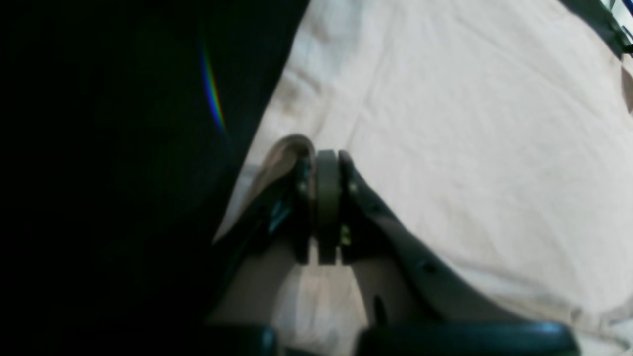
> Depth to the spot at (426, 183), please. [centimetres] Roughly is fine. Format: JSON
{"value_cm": 18}
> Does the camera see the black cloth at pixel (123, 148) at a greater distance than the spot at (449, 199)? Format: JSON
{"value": false}
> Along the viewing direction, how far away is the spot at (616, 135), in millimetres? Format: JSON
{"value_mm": 280}
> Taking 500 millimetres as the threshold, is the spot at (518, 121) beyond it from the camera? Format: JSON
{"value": false}
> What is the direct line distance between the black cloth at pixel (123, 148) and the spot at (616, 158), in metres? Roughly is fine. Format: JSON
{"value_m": 0.42}
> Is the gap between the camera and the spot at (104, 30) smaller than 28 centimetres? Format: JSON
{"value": true}
